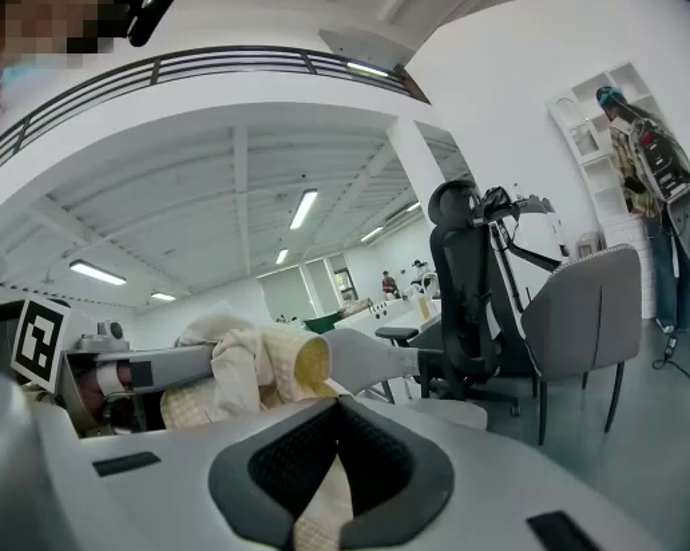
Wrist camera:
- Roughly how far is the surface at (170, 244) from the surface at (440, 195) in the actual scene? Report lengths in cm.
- 368.1 centimetres.
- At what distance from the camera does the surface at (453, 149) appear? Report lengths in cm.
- 312.7 centimetres.
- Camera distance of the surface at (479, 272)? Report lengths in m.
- 0.881 metres.
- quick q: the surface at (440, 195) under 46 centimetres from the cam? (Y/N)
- N.
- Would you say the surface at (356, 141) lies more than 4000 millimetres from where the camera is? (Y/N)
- N.
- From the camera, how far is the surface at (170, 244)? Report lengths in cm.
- 263.1 centimetres.
